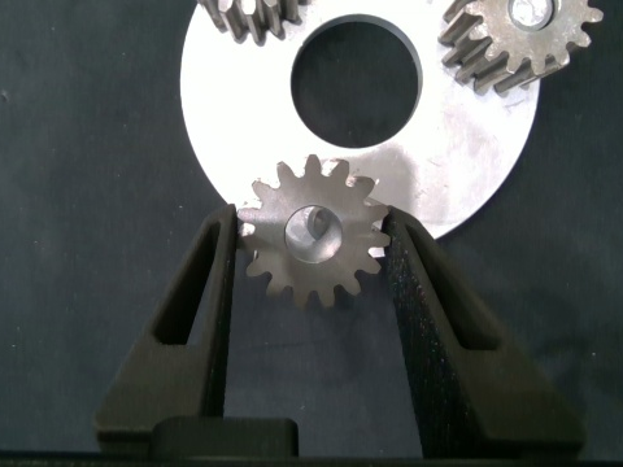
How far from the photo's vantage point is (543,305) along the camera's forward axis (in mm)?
185

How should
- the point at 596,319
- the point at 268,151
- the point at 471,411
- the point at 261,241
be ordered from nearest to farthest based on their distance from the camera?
1. the point at 471,411
2. the point at 261,241
3. the point at 268,151
4. the point at 596,319

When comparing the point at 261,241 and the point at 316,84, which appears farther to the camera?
the point at 316,84

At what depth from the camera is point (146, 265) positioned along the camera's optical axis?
17.6cm

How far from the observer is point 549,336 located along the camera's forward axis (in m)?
0.186

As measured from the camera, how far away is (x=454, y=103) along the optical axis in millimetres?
167

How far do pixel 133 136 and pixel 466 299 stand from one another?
14.4 centimetres

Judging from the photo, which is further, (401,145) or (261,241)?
(401,145)

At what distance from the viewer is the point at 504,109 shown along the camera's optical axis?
168mm

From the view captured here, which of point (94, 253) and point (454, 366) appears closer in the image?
point (454, 366)

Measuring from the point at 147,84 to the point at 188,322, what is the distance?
121mm

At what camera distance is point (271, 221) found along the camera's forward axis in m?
0.112

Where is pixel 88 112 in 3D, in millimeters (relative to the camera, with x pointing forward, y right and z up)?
(169, -94, 51)

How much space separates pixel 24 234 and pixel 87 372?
6.8 centimetres

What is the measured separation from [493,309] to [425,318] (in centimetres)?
10.7

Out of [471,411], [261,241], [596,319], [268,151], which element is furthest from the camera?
[596,319]

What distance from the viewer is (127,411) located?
0.209 ft

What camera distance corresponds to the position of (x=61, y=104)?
0.168m

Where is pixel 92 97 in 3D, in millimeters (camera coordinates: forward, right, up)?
(168, -92, 57)

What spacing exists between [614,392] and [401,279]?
14.6cm

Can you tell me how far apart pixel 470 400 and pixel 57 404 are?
18.6 cm

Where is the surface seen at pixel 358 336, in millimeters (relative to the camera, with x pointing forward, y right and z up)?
(183, 20, -44)

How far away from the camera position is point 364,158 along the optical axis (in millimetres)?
166
